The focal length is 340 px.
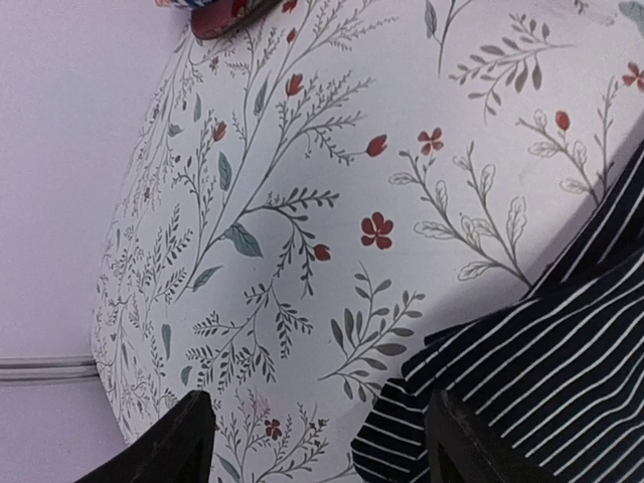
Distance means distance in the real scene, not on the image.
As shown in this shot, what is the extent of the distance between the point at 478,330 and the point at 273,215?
127 millimetres

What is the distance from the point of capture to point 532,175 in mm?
108

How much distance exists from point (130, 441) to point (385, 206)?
40.7 centimetres

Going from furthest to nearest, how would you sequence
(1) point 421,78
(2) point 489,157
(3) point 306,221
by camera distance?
1. (3) point 306,221
2. (1) point 421,78
3. (2) point 489,157

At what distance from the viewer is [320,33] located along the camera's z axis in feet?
0.59

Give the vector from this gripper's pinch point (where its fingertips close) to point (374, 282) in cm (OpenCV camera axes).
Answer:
(2.4, -3.2, 5.3)

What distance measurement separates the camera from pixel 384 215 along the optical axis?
14.6cm

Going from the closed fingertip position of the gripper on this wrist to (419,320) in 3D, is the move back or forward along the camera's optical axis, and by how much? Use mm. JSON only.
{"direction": "forward", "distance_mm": 38}

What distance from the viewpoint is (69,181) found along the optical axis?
321 mm

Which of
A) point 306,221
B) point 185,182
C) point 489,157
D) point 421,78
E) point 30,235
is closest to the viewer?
point 489,157

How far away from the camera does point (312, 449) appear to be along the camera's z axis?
15.8cm

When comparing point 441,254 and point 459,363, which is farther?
point 441,254

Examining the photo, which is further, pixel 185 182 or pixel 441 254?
pixel 185 182

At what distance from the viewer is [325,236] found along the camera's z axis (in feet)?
0.54

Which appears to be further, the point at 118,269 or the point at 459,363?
the point at 118,269

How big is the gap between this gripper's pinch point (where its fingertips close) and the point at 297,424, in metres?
0.09

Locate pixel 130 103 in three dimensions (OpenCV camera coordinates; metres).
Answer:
(-0.213, -0.150, 0.327)

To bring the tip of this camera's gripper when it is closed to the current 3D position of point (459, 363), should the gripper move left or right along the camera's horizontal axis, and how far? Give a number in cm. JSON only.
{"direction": "right", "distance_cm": 4.5}

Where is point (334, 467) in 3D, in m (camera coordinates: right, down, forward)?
(0.008, 0.118, 0.148)

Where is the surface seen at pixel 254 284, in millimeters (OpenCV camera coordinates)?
(-38, 28, 195)

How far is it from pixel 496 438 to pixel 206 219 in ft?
0.71

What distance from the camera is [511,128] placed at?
0.372 ft

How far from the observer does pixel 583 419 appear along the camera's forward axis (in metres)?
0.08

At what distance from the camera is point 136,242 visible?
31.7 centimetres

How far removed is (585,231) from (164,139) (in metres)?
0.33

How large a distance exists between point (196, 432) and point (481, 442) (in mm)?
73

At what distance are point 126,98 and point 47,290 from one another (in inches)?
10.74
